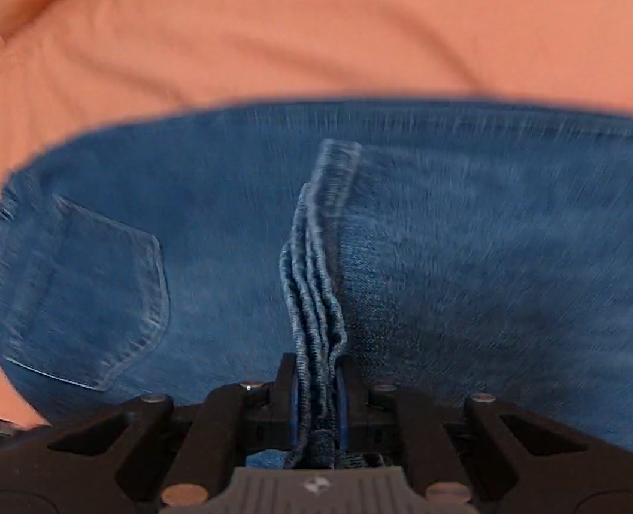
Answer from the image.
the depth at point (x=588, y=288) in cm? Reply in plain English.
Point (x=588, y=288) is at a depth of 18.2 cm.

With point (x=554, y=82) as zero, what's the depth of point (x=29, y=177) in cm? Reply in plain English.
The camera's distance to point (x=29, y=177) is greater than its distance to point (x=554, y=82) by 13.8 cm.

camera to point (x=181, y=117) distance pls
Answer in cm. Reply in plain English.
The range from the camera to point (x=181, y=117) is 31.1 cm.

